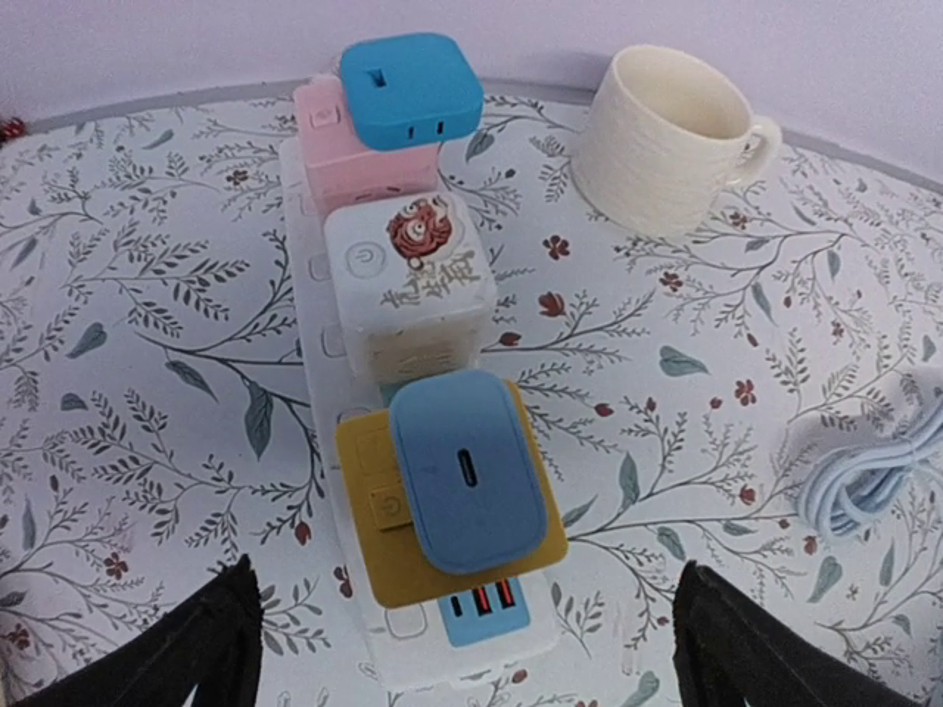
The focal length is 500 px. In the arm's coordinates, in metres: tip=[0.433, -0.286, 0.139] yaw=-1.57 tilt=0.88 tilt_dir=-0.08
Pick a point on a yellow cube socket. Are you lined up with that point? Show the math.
Yellow cube socket: at (372, 553)
Going straight down, the gripper lands at: (455, 590)
Offset right in the image ≈ -0.024 m
Offset up in the image ≈ 0.010 m
Image right, in the arm's axes = (cos(yaw), sin(yaw)) = (cos(-1.57), sin(-1.57)) = (0.001, -1.000)
Image up, in the arm's axes = (-sin(yaw), cos(yaw)) = (1.000, 0.001)
Move = offset right × image right + offset up × image up = -0.024 × (0.001, -1.000) + 0.010 × (1.000, 0.001) = (0.010, 0.024) m
Target = tip + move = (0.433, -0.286) + (0.010, 0.024) = (0.443, -0.262) m
Length of the move = √(0.010² + 0.024²) = 0.026 m
Lined up (within 0.02 m)? 0.026 ≥ 0.02, so no
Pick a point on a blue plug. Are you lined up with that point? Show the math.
Blue plug: at (464, 486)
Going straight down, the gripper lands at: (455, 590)
Offset right in the image ≈ -0.001 m
Offset up in the image ≈ 0.024 m
Image right, in the arm's axes = (cos(yaw), sin(yaw)) = (cos(-1.57), sin(-1.57)) = (0.001, -1.000)
Image up, in the arm's axes = (-sin(yaw), cos(yaw)) = (1.000, 0.001)
Move = offset right × image right + offset up × image up = -0.001 × (0.001, -1.000) + 0.024 × (1.000, 0.001) = (0.024, 0.001) m
Target = tip + move = (0.433, -0.286) + (0.024, 0.001) = (0.457, -0.285) m
Length of the move = √(0.024² + 0.001²) = 0.024 m
Lined up (within 0.02 m)? 0.024 ≥ 0.02, so no
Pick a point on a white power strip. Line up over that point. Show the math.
White power strip: at (442, 635)
Going straight down, the gripper lands at: (455, 590)
Offset right in the image ≈ -0.001 m
Offset up in the image ≈ -0.022 m
Image right, in the arm's axes = (cos(yaw), sin(yaw)) = (cos(-1.57), sin(-1.57)) = (0.001, -1.000)
Image up, in the arm's axes = (-sin(yaw), cos(yaw)) = (1.000, 0.001)
Move = offset right × image right + offset up × image up = -0.001 × (0.001, -1.000) + (-0.022) × (1.000, 0.001) = (-0.022, 0.001) m
Target = tip + move = (0.433, -0.286) + (-0.022, 0.001) = (0.411, -0.285) m
Length of the move = √((-0.022)² + 0.001²) = 0.022 m
Lined up before the move (within 0.02 m)? 0.022 ≥ 0.02, so no
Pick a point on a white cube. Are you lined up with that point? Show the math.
White cube: at (413, 287)
Going straight down, the gripper lands at: (455, 590)
Offset right in the image ≈ -0.015 m
Offset up in the image ≈ 0.097 m
Image right, in the arm's axes = (cos(yaw), sin(yaw)) = (cos(-1.57), sin(-1.57)) = (0.001, -1.000)
Image up, in the arm's axes = (-sin(yaw), cos(yaw)) = (1.000, 0.001)
Move = offset right × image right + offset up × image up = -0.015 × (0.001, -1.000) + 0.097 × (1.000, 0.001) = (0.097, 0.015) m
Target = tip + move = (0.433, -0.286) + (0.097, 0.015) = (0.530, -0.271) m
Length of the move = √(0.097² + 0.015²) = 0.098 m
Lined up (within 0.02 m)? 0.098 ≥ 0.02, so no
